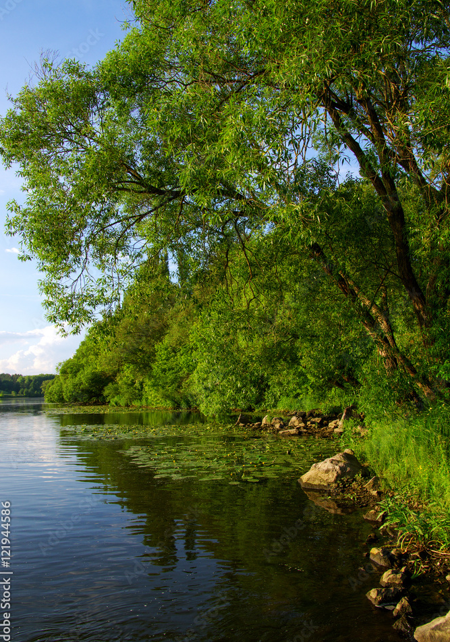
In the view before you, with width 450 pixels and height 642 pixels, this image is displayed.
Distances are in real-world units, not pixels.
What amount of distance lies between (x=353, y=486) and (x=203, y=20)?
11339 mm

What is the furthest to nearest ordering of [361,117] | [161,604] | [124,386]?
[124,386]
[361,117]
[161,604]

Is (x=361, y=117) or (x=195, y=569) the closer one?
(x=195, y=569)

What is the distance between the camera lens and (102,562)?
23.3ft

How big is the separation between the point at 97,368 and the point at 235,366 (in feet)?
137

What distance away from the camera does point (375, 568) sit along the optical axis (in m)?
6.60

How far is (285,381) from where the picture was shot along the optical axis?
2960cm

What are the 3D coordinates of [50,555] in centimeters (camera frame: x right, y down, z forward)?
(-285, 382, 751)

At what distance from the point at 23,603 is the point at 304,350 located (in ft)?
54.6

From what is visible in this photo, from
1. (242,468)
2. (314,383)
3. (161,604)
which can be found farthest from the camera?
(314,383)

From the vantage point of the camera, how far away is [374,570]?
6.51 metres

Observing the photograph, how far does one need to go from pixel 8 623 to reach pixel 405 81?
11.1m

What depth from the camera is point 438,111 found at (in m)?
8.30

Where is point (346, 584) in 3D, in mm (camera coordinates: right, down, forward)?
(1621, 3520, 6122)

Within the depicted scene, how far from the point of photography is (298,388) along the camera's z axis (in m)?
30.8

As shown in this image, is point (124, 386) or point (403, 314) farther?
point (124, 386)

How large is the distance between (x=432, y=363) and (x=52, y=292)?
9.92 m

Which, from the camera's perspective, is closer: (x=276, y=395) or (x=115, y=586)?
(x=115, y=586)

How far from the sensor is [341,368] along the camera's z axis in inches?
931

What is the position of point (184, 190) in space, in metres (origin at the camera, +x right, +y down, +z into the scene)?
(-0.97, -3.13, 11.07)

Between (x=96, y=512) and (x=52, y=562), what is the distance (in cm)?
264

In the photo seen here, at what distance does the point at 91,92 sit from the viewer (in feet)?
38.9

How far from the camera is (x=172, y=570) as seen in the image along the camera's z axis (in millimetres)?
6765
